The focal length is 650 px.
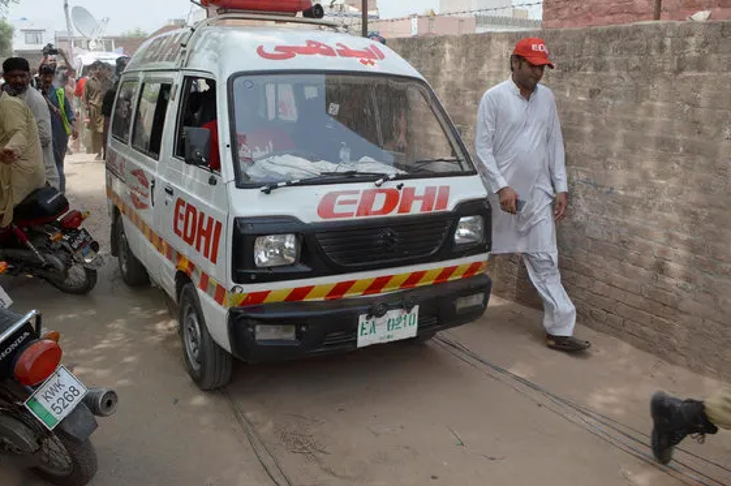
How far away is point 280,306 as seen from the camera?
11.3 ft

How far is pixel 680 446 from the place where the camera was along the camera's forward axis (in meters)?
3.52

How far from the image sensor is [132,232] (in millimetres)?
5383

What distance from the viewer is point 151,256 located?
4.76 meters

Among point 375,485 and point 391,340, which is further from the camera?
point 391,340

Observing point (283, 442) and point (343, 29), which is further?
point (343, 29)

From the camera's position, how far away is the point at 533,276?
4835mm

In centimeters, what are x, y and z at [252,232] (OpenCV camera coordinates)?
(-58, -5, 328)

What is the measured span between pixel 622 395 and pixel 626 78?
217 centimetres

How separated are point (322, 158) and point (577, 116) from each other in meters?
2.21

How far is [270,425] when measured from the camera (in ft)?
12.1

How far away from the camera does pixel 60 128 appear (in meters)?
7.51

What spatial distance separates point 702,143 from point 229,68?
2984mm

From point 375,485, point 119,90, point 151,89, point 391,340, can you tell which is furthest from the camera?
point 119,90

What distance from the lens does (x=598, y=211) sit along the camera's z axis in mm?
4841

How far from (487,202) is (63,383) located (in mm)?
2591

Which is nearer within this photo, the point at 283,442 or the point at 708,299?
the point at 283,442

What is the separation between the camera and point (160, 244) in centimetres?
448

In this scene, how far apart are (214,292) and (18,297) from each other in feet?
10.4

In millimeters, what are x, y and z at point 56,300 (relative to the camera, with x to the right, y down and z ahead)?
(-2736, 508, 5709)

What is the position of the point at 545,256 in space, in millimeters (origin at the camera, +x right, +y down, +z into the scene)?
(1301, 94, 4714)

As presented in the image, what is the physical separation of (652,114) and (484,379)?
6.97ft

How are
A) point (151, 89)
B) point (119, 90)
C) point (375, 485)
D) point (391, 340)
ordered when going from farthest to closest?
point (119, 90)
point (151, 89)
point (391, 340)
point (375, 485)
